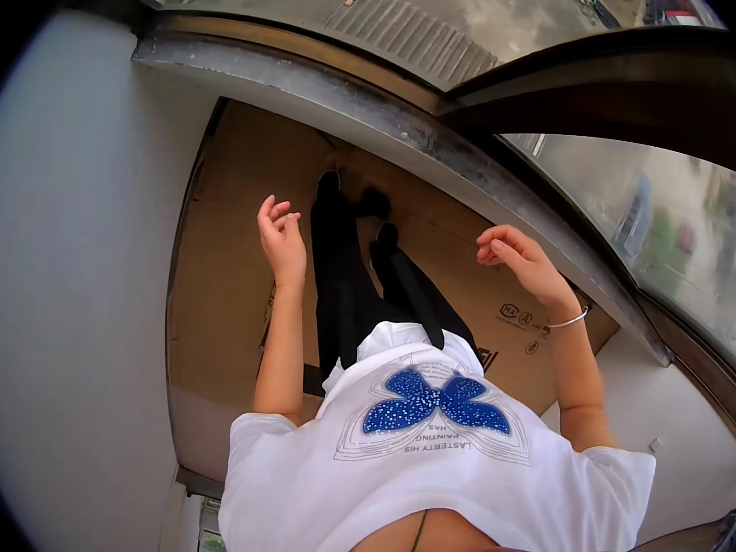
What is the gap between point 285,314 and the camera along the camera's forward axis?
381mm

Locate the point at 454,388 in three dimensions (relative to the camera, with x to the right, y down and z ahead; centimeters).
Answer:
(9.7, 12.8, 29.4)

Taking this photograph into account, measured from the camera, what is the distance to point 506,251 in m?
0.330

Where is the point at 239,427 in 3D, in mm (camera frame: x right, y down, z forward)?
(-161, 181, 286)

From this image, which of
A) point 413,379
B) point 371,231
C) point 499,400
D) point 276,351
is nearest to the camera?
point 499,400

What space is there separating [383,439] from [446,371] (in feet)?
0.511

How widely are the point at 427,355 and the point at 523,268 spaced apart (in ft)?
0.597

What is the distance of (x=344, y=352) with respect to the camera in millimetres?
471

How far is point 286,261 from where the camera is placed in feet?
1.256

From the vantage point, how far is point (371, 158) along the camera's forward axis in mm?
1126

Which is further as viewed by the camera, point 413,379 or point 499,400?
point 413,379

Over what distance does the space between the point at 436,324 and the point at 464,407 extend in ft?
0.749

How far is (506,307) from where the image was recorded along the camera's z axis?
1558 mm

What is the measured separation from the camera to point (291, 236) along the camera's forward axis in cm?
39.5

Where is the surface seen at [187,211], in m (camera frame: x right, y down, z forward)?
(-0.860, -0.317, 1.126)

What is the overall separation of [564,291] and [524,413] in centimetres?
16.5

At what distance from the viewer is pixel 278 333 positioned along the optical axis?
1.239 ft

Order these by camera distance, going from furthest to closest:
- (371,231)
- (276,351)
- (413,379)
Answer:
(371,231)
(276,351)
(413,379)

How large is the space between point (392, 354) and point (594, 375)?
1.020 feet

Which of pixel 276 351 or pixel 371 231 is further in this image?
pixel 371 231

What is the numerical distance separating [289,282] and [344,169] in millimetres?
899

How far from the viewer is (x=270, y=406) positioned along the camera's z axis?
1.098 ft
